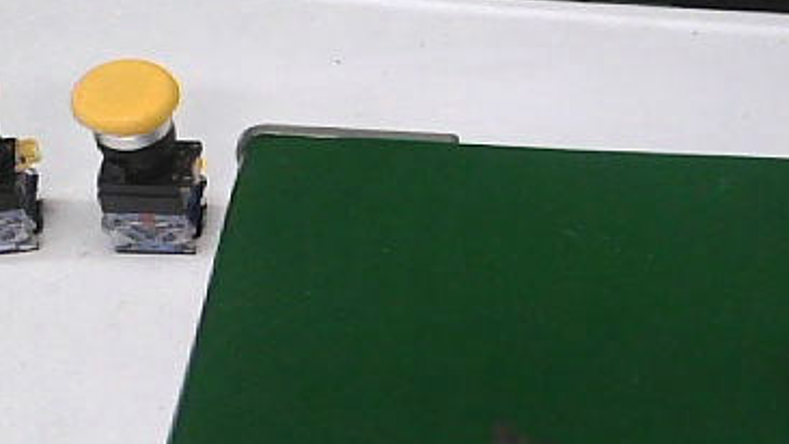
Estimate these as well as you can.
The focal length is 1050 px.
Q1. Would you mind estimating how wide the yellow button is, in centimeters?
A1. Approximately 3.7 cm.

